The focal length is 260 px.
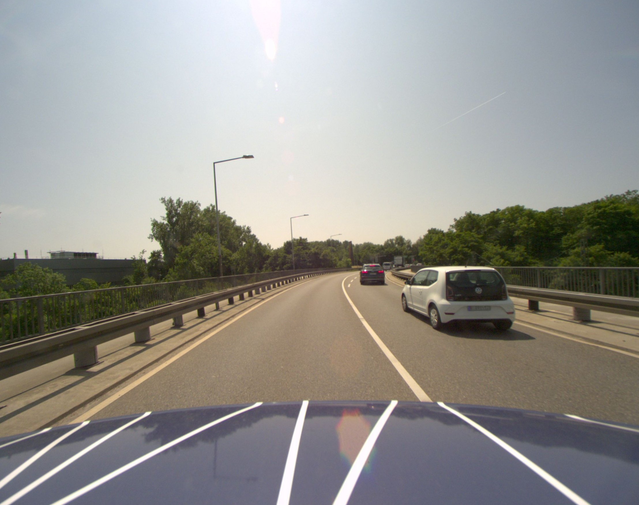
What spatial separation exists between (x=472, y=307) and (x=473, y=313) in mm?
90

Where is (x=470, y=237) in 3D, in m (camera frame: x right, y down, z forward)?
(40.45, -3.90, 74.17)

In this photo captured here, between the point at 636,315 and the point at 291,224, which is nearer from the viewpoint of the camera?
the point at 636,315

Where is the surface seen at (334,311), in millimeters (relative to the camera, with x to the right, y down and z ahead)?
(494, 2200, 9662)

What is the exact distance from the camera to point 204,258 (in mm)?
56508

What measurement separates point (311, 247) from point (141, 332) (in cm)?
6017

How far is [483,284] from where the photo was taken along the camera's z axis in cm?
483

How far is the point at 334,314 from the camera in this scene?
896 cm

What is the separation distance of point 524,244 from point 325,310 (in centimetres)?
8338

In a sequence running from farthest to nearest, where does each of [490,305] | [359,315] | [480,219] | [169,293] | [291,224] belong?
[480,219], [291,224], [169,293], [359,315], [490,305]

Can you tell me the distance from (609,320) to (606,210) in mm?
85308

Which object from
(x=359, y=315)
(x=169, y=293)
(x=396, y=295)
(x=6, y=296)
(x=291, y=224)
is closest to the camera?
(x=359, y=315)

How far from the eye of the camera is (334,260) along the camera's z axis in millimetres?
76419

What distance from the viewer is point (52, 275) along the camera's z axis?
4490 centimetres

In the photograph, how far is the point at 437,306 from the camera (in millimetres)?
5868

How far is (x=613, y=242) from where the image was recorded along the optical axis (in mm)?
62543

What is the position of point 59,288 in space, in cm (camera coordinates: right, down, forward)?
(-4797, 658, 4525)

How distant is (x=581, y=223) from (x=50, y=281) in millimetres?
123005

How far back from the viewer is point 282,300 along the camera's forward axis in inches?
499

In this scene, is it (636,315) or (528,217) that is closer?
(636,315)

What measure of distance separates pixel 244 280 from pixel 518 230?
81.2 metres

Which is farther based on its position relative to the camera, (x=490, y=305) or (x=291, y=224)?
(x=291, y=224)

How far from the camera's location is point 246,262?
67.4m
